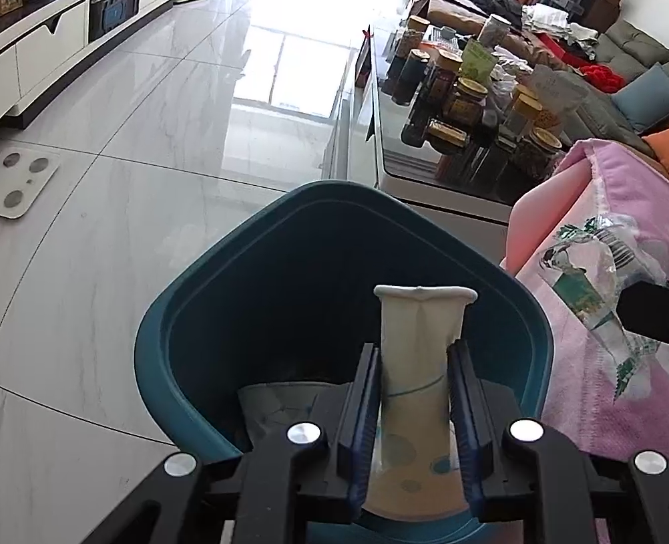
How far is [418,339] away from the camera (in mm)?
106

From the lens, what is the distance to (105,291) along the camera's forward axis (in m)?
0.858

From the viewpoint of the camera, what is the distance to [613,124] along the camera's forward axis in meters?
1.416

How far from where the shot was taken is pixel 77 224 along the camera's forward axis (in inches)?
37.14

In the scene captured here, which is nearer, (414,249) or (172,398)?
(172,398)

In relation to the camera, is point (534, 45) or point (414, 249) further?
point (534, 45)

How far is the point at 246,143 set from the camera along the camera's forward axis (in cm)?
133.2

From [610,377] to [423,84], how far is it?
3.216 ft

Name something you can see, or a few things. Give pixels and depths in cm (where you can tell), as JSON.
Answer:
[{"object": "squashed white paper cup", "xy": [418, 353], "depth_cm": 10.7}, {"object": "wrapper", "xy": [592, 280]}, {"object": "open teal trash bin", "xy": [195, 313], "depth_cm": 20.9}]

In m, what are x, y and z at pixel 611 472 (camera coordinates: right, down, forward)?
(0.054, 0.043, 0.062)

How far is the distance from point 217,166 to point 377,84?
547mm

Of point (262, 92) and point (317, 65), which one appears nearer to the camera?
point (262, 92)

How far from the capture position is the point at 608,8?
2151mm

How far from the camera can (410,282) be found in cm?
27.5

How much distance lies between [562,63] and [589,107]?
540 mm

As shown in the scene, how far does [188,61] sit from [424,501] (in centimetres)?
194.4

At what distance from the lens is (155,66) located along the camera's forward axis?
152.4 cm

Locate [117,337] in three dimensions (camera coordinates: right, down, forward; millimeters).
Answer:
(-481, 145, 799)
